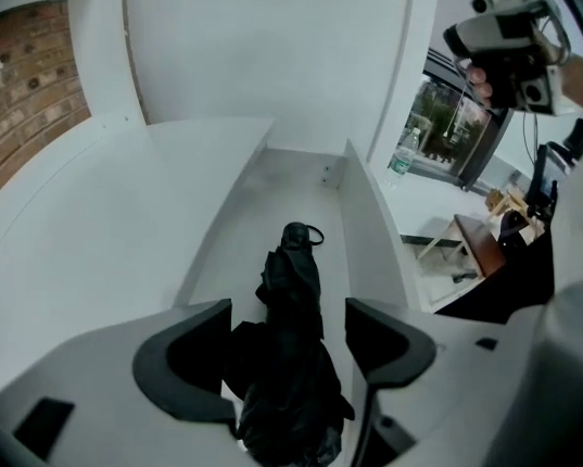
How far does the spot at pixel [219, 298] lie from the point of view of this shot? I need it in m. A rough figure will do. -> ~0.20 meters
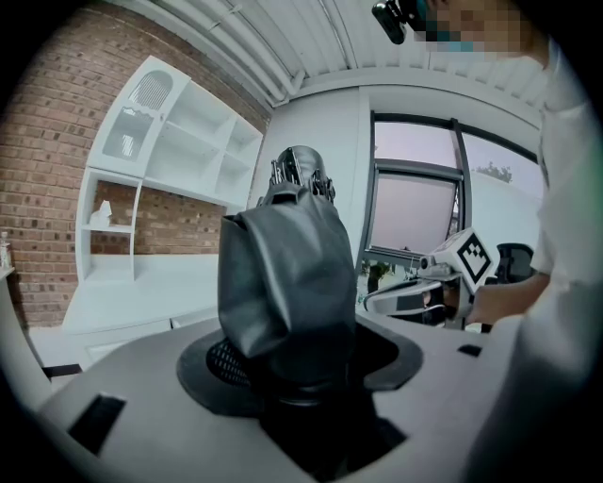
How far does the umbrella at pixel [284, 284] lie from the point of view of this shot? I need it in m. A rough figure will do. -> ~0.06 meters
